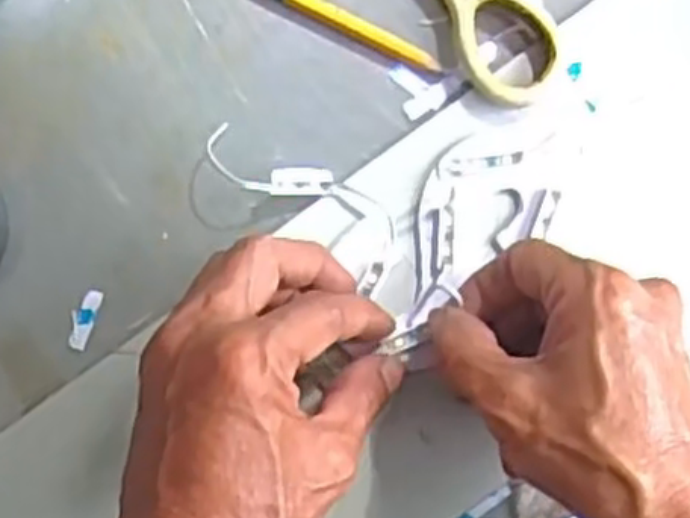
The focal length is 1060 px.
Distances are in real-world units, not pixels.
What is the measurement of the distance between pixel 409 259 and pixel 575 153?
0.080 metres

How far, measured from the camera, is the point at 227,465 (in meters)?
0.344

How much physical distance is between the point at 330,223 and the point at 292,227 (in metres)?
0.016

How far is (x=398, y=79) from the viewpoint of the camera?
1.443ft

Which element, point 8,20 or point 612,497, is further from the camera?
point 8,20

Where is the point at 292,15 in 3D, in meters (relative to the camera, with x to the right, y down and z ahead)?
(-0.022, -0.100, 0.439)

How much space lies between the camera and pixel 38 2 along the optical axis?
1.438 feet

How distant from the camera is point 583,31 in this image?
44.2 cm

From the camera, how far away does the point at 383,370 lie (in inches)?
16.25

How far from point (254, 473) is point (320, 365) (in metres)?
0.086

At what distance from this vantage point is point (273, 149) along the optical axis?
1.436 feet

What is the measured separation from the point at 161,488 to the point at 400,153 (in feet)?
0.562

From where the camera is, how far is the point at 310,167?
0.436 metres

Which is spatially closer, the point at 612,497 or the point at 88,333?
the point at 612,497

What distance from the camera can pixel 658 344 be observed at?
365 mm

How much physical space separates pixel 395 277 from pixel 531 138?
79mm

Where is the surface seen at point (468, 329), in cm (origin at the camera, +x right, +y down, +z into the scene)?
(4.6, 2.6, 39.4)

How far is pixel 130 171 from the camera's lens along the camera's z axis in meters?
0.436

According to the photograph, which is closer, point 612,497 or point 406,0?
point 612,497

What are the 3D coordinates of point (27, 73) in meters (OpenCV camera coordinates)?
(-0.131, -0.077, 0.437)

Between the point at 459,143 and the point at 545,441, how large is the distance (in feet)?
0.447
